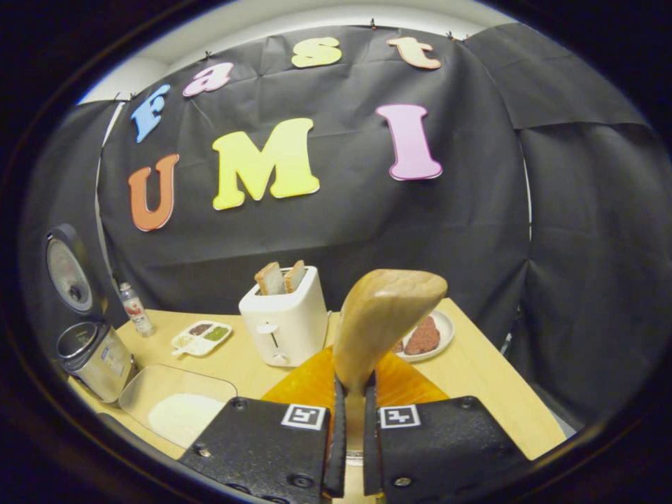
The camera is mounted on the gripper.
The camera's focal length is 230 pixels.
Need the farther of the wooden spoon located at [381, 318] and the spot at pixel [269, 136] from the camera.
Answer:
The spot at pixel [269, 136] is the more distant one.
How far off is the spot at pixel [489, 160] from whoever took this picture, in meters?
Answer:
I'd estimate 0.571 m.
i need the depth for the spot at pixel [460, 321]
Measure in meters.
Answer:
Depth: 0.449 m.
So how far away from us is the spot at pixel [536, 234] in this picture, in meters?
Answer:
Close to 0.560 m.
